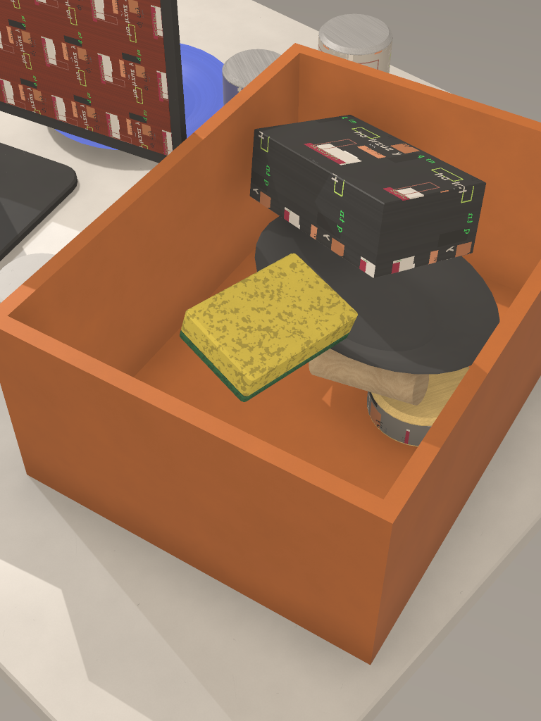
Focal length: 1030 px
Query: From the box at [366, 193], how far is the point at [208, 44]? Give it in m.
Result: about 0.551 m
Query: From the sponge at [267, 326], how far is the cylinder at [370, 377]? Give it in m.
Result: about 0.114 m
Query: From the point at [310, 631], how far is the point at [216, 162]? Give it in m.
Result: about 0.378 m
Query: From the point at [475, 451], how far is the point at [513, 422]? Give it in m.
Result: about 0.124 m
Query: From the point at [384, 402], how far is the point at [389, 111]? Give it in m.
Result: about 0.259 m
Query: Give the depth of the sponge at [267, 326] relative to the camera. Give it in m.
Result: about 0.712 m
